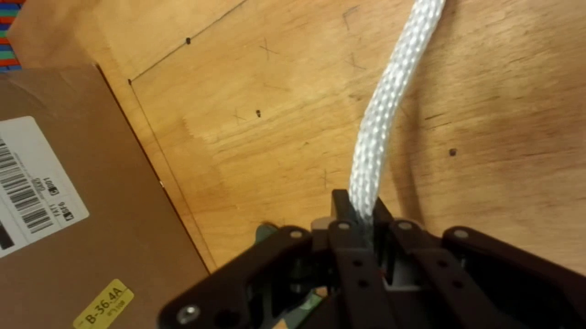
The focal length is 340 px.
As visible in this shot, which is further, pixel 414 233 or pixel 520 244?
pixel 520 244

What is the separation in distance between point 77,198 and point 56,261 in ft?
0.181

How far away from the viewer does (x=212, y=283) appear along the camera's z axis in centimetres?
9.5

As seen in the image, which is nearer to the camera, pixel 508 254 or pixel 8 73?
pixel 508 254

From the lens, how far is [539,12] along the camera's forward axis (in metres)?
0.157

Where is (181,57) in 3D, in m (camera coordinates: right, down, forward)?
(-0.098, -0.095, 0.291)

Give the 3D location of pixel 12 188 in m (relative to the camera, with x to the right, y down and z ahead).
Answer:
(-0.227, 0.018, 0.270)

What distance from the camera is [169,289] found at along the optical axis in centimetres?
34.3

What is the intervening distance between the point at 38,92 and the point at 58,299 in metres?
0.185

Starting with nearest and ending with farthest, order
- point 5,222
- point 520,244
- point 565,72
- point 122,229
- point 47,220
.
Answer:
point 565,72
point 520,244
point 5,222
point 47,220
point 122,229

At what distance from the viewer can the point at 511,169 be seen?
0.186m

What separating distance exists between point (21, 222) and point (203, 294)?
263 mm

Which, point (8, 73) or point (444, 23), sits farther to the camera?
point (8, 73)

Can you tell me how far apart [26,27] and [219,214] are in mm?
348

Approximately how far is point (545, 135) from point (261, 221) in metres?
0.220

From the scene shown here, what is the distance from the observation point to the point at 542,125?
172mm

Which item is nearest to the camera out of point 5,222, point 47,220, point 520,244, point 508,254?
point 508,254

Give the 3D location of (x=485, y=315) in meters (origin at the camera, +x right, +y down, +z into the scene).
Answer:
(0.042, 0.033, 0.075)

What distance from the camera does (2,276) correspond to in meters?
0.250

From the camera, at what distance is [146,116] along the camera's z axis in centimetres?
34.7

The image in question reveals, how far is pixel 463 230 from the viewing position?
12.2 centimetres

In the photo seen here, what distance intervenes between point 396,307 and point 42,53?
0.505 metres

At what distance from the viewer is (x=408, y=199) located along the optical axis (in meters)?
0.225
